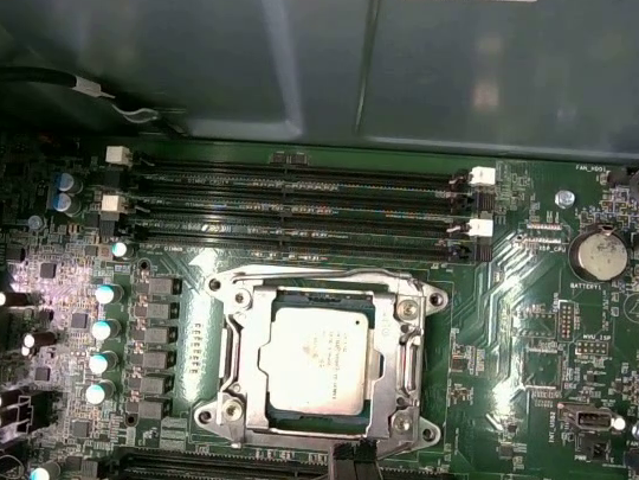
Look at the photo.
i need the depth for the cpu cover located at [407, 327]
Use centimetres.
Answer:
I'd say 19.0 cm.
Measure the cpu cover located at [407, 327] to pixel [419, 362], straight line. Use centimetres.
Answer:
That's roughly 1.5 cm.
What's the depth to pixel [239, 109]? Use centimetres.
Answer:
Estimated at 18.6 cm.
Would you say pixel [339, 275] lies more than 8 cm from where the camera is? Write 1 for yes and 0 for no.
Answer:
1
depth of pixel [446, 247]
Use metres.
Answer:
I'd estimate 0.197 m.
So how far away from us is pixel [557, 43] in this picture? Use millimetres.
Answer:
Roughly 120 mm.
